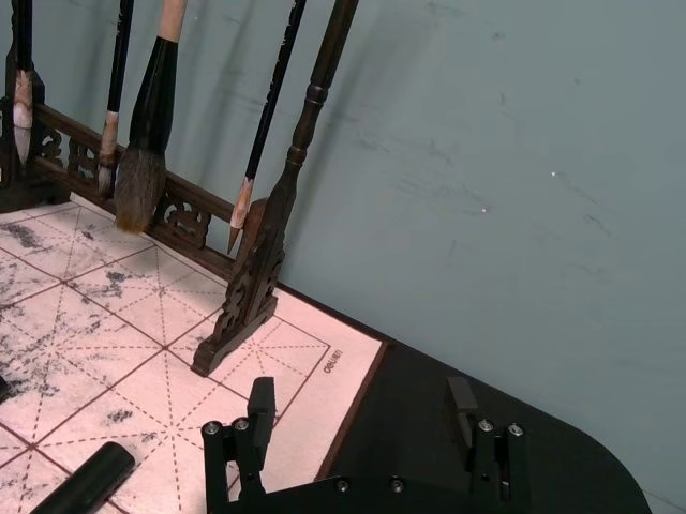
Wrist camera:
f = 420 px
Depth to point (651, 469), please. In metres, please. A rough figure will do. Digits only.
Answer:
0.41
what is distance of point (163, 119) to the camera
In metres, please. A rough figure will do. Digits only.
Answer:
0.28
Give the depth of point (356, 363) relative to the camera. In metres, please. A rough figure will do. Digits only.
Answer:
0.37
